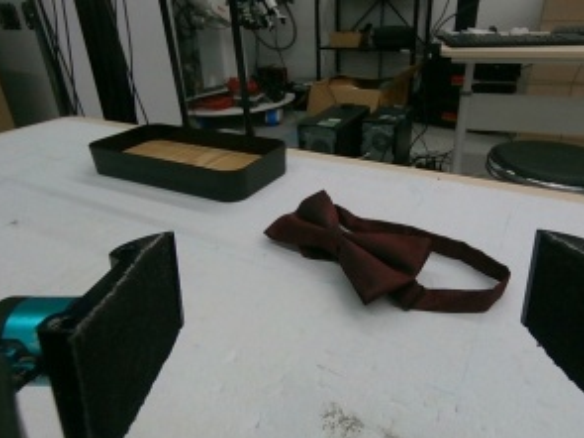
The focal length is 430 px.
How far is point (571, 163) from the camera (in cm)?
105.2
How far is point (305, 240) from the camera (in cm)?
29.7
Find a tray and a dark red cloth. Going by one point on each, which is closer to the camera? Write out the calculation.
Tray: at (212, 175), depth ~ 37.4 cm
Dark red cloth: at (381, 250), depth ~ 26.2 cm
Comparison: 26.2 < 37.4
Answer: dark red cloth
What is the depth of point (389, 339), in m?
0.23
